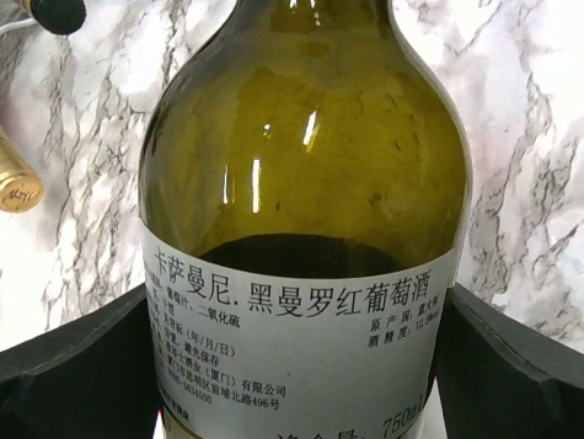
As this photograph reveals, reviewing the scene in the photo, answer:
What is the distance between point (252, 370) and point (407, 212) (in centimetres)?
4.1

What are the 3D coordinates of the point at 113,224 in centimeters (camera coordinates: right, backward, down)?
(-11.0, -30.6, 0.3)

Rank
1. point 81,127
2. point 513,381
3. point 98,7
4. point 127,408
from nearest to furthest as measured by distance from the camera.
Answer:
point 513,381 → point 127,408 → point 81,127 → point 98,7

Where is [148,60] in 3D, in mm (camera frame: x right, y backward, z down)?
(-98, -336, -108)

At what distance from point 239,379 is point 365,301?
29mm

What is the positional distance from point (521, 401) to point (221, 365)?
0.175 ft

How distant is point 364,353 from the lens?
8.9cm

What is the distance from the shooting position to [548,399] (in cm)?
6.5

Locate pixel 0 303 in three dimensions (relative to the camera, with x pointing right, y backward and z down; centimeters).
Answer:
(-18.8, -32.1, 5.4)

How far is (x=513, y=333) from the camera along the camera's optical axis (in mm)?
93

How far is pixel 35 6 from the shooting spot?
0.947ft

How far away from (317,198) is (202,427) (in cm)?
5.6

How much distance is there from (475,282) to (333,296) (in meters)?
0.161

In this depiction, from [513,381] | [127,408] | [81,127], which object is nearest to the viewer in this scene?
[513,381]

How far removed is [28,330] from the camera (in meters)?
0.306

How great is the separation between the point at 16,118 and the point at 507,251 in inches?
13.72

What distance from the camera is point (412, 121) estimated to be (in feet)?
0.284

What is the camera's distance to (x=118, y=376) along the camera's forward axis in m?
0.103

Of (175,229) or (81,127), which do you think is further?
(81,127)

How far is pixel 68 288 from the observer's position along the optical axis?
0.305 meters

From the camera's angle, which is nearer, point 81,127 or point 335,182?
point 335,182

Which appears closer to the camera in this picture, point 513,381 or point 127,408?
point 513,381

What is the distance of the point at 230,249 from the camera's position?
0.274 ft
